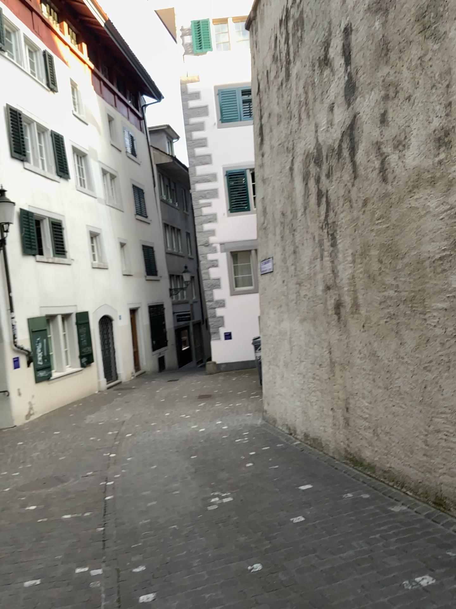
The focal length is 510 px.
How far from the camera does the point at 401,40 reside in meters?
3.81

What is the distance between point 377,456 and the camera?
468 cm

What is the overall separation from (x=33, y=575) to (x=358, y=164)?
4.16 metres

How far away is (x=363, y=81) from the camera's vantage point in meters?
4.38

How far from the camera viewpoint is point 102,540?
4.13m

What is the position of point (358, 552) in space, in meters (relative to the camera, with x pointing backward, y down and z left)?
(-3.24, 1.61, -0.84)

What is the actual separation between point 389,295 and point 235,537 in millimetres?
2261

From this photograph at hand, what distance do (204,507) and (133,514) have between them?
668 millimetres

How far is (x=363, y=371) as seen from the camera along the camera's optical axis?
490cm

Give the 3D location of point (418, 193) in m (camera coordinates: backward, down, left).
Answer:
(-3.66, -0.75, -1.37)

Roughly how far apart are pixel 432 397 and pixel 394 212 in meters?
1.44

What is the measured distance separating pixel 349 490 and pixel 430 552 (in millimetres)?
1330

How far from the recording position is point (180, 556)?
11.9 feet

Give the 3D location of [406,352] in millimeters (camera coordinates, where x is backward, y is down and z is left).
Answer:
(-4039, 429, -1419)

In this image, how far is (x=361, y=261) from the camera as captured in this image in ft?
15.6

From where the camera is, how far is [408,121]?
12.2ft

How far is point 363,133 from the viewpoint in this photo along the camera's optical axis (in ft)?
14.5
